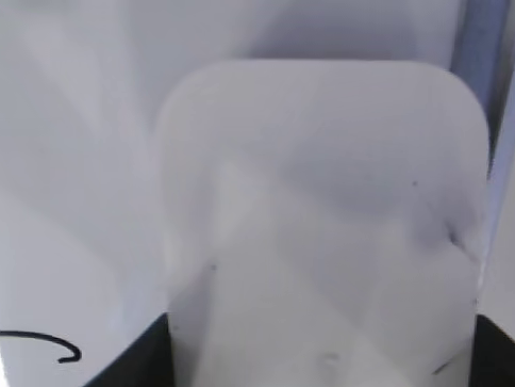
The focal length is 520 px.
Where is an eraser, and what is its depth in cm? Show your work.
Pixel: (325, 268)
Edge pixels: (175, 285), (476, 285)
Size in the image = 476 - 175 = 301 px
Real size ≈ 5.8 cm
Depth = focal length × real size / size in the image = 520 × 5.8 / 301 = 10.0 cm
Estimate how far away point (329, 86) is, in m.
0.092
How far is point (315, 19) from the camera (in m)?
0.111
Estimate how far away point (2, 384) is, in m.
0.150
